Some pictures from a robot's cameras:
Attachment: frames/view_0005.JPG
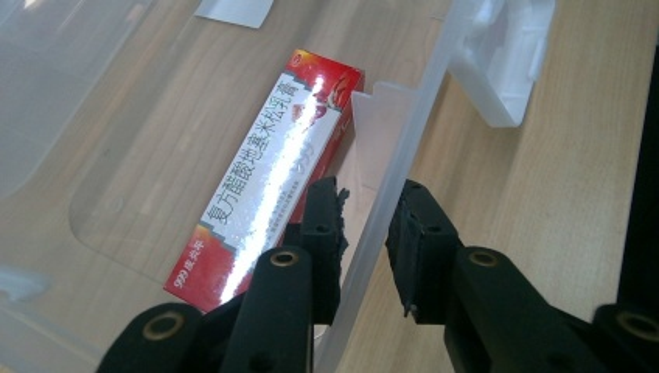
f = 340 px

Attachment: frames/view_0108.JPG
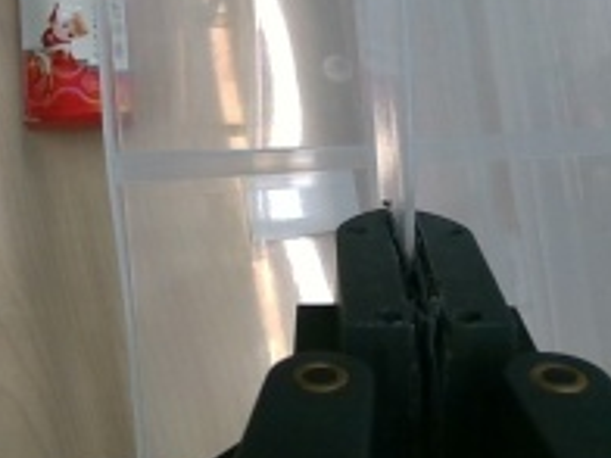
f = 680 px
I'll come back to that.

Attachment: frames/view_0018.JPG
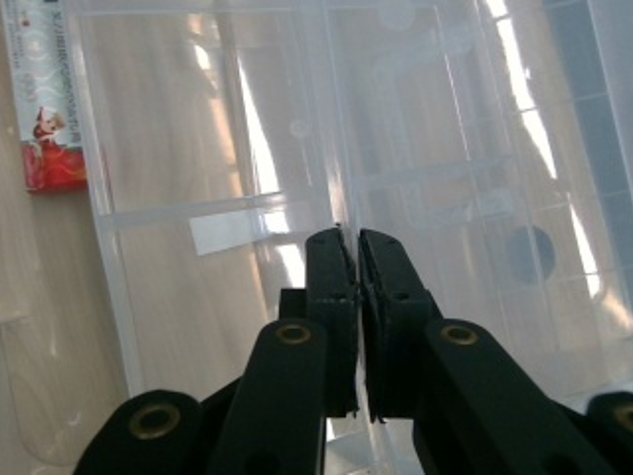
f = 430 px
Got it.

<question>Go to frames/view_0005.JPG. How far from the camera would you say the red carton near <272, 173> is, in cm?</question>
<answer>Around 17.0 centimetres.</answer>
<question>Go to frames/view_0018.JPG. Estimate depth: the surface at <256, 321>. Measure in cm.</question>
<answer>Around 28.6 centimetres.</answer>
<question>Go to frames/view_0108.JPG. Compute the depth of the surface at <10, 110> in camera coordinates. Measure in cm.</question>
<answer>Around 28.4 centimetres.</answer>
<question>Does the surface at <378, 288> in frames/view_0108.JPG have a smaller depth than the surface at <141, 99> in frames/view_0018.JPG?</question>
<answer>Yes.</answer>
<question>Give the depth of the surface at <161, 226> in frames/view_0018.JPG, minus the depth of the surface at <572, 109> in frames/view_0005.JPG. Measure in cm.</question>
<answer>8.9 centimetres.</answer>
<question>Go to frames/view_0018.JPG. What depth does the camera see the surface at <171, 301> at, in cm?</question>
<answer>Around 27.7 centimetres.</answer>
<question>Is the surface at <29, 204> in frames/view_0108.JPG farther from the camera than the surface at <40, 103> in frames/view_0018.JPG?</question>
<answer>Yes.</answer>
